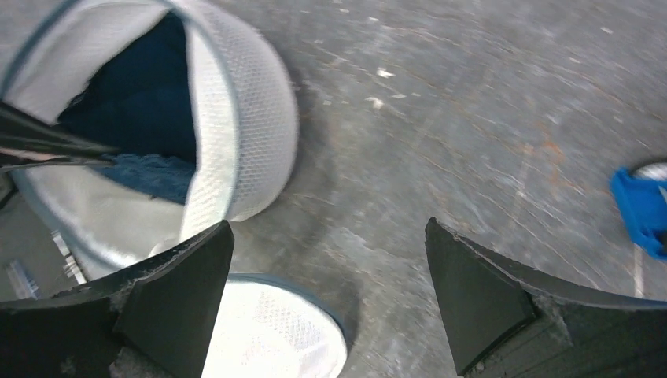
point (x=566, y=66) depth value ... 24.1 cm
spatial distance point (x=287, y=173) to point (x=65, y=177) ... 15.7 cm
point (x=65, y=177)-point (x=314, y=40) closer to camera ... Point (x=65, y=177)
camera depth of point (x=502, y=56) ... 25.2 cm
point (x=287, y=173) camera range ... 26.7 cm
measured depth of point (x=338, y=57) ... 28.4 cm
point (x=439, y=79) z distance from camera ... 26.3 cm
